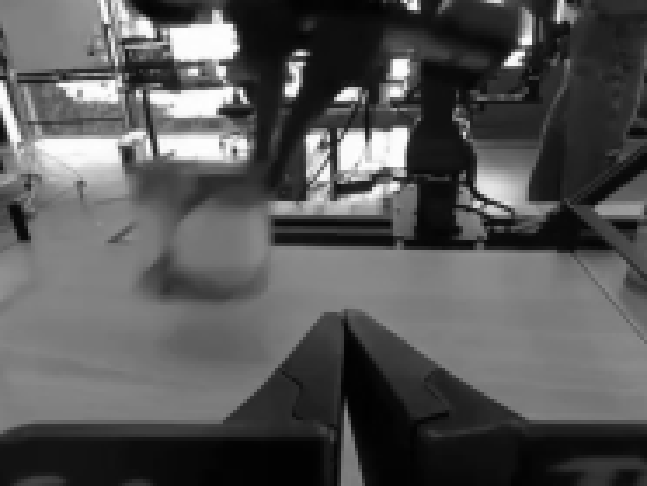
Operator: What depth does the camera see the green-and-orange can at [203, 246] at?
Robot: About 7.9 inches
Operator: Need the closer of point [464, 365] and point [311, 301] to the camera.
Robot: Point [464, 365]
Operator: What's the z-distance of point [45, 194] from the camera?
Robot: About 131.4 inches
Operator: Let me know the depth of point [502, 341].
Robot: About 8.7 inches
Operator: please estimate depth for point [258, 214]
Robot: About 8.0 inches
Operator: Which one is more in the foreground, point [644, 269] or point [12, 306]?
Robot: Point [644, 269]
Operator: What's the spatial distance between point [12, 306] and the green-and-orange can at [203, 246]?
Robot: About 5.7 inches
